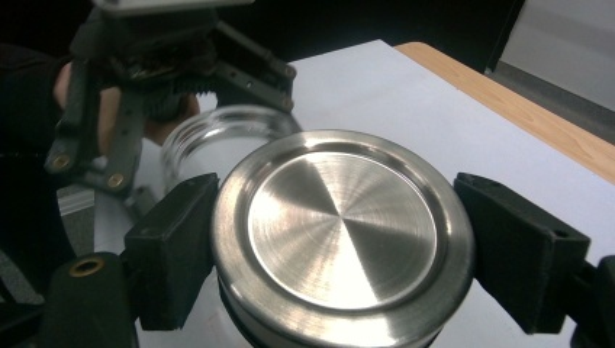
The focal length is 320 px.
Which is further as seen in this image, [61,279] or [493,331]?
[493,331]

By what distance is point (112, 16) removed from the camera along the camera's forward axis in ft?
0.370

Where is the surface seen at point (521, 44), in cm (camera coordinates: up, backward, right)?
(63.2, -152.7, 104.7)

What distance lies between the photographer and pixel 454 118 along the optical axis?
0.419 m

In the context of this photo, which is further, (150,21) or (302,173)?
(150,21)

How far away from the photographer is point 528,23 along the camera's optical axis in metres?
1.468

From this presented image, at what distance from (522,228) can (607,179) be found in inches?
16.19

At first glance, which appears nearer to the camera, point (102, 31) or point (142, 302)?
point (142, 302)

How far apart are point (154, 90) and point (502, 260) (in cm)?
16.2

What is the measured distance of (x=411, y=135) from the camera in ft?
1.301

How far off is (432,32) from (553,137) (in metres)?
0.765

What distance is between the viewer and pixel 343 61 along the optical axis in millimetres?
532

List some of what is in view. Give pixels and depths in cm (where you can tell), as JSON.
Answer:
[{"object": "jar", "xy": [218, 142]}, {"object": "lid", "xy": [341, 232], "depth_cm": 7.8}]

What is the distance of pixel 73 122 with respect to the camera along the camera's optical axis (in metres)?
0.135

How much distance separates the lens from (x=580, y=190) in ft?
1.063

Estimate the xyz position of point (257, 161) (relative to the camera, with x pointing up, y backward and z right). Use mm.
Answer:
(3, -89, -14)

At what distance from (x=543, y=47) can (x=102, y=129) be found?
1.865 metres

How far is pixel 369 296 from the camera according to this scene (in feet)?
0.222
